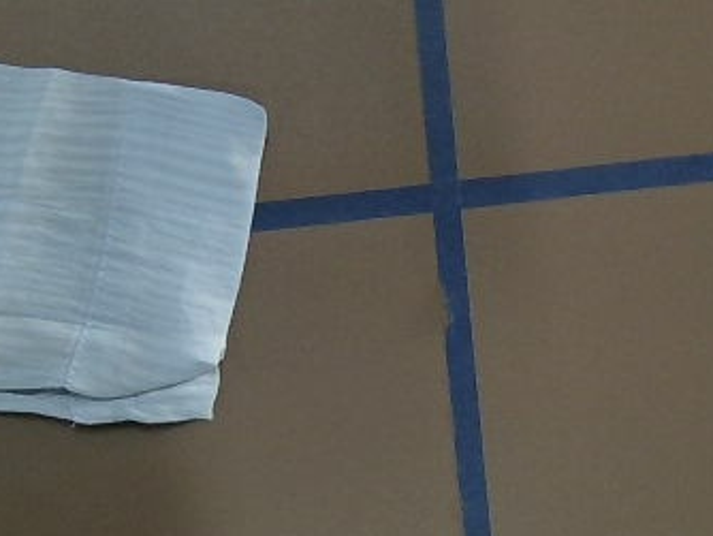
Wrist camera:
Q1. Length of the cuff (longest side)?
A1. around 11 cm

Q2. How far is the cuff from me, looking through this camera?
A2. around 34 cm

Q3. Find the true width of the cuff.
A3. around 5 cm

